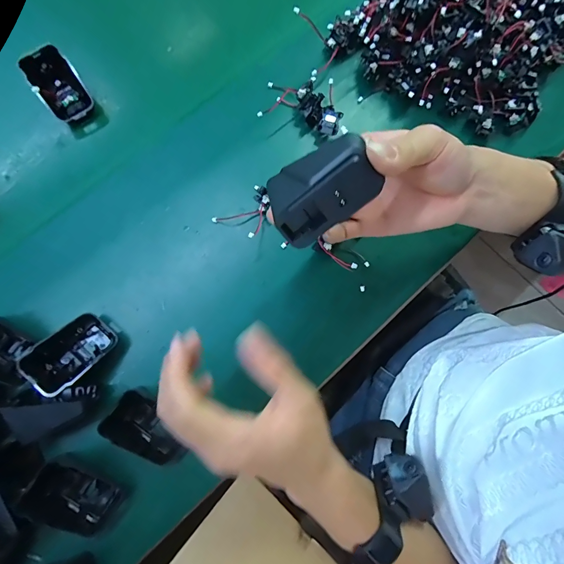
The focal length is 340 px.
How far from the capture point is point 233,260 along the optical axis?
0.339 metres

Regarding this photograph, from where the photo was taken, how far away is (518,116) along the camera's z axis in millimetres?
363

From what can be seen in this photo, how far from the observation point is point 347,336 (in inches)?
13.61

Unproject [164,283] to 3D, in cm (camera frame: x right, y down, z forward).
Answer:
(-11.5, 0.1, 33.5)

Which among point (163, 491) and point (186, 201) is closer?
point (163, 491)

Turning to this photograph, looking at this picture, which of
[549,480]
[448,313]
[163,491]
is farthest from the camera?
[448,313]

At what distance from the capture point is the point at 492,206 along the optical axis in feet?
0.876

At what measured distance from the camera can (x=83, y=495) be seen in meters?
0.297

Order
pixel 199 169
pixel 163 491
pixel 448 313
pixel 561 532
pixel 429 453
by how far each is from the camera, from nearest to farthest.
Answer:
pixel 561 532 < pixel 163 491 < pixel 429 453 < pixel 199 169 < pixel 448 313

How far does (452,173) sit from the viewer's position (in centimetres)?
23.2

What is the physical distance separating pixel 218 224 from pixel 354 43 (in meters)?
0.251

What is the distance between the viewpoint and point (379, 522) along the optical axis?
10.62 inches

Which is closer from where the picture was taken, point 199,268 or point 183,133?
point 199,268

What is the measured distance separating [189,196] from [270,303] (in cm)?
14.1

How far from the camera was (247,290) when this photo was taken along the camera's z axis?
337 millimetres

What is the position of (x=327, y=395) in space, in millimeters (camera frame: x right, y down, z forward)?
(59, 146, 442)

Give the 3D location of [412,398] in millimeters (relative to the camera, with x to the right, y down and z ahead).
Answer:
(149, 133, 393)

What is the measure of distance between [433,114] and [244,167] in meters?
0.216

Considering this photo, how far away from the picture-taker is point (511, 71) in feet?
1.179

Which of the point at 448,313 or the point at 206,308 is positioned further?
the point at 448,313

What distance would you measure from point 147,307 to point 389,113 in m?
0.334

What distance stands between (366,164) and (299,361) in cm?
20.7

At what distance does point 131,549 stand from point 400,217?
34.6 centimetres
